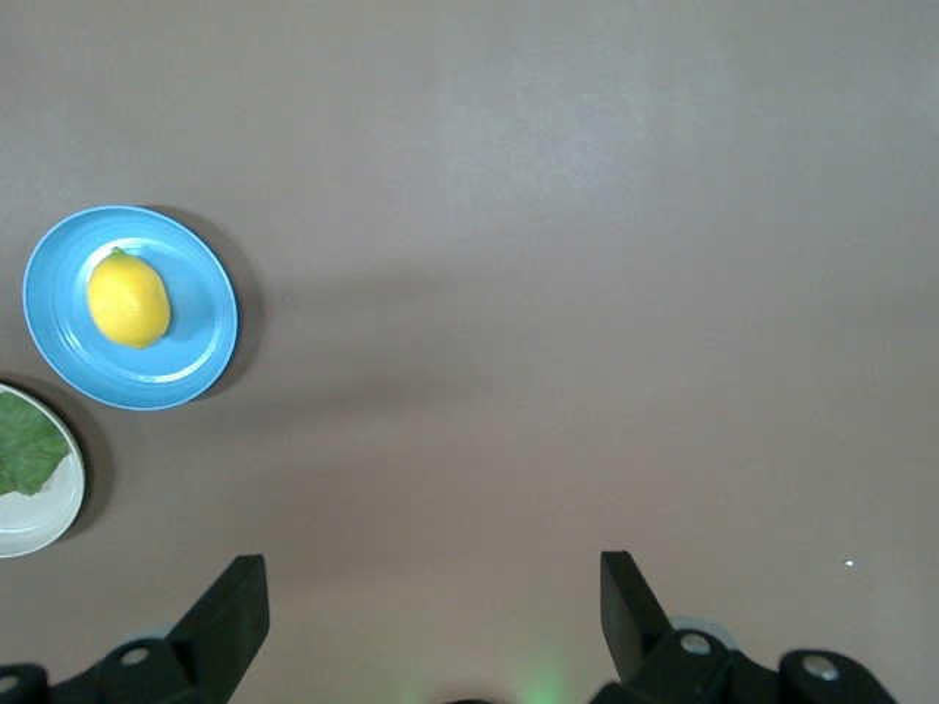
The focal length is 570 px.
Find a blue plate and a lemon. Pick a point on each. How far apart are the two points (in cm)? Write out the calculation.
Blue plate: pixel (165, 374), depth ≈ 56.7 cm
Lemon: pixel (128, 304), depth ≈ 49.8 cm
Offset in the image plane ≈ 6.5 cm
Depth offset = 56.7 - 49.8 = 6.9 cm
Total distance = √(offset in the image plane² + depth offset²) = √(6.5² + 6.9²) = 9.5 cm
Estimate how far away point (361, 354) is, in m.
0.58
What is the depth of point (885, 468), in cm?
63.2
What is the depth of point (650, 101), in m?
0.53
